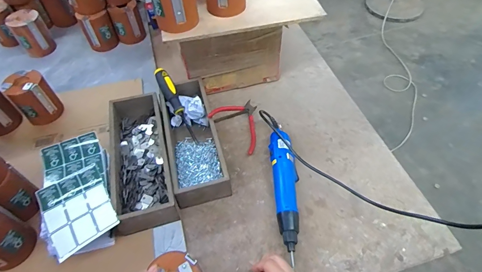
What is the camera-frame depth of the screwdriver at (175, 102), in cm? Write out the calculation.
Edge pixels: (157, 68), (197, 143)
Actual size across the line of sight ≈ 18.7 cm
Size in the image = √((197 - 157)² + (143 - 68)²) = 85 px
Focal length ≈ 300 px
Distance = focal length · actual size / size in the image = 300 · 18.7 / 85 = 66.0 cm
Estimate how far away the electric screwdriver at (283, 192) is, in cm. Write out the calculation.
Edge pixels: (278, 136), (293, 268)
Actual size across the line of sight ≈ 24.7 cm
Size in the image = √((293 - 278)² + (268 - 136)²) = 133 px
Distance = focal length · actual size / size in the image = 300 · 24.7 / 133 = 55.7 cm
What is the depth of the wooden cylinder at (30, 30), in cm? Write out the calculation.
Edge pixels: (16, 11), (47, 55)
Actual size across the line of sight ≈ 14.9 cm
Size in the image = √((47 - 16)² + (55 - 11)²) = 54 px
Distance = focal length · actual size / size in the image = 300 · 14.9 / 54 = 82.8 cm
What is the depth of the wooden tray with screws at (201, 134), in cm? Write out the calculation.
Edge pixels: (177, 84), (206, 202)
Actual size across the line of sight ≈ 25.4 cm
Size in the image = √((206 - 177)² + (202 - 84)²) = 122 px
Distance = focal length · actual size / size in the image = 300 · 25.4 / 122 = 62.5 cm
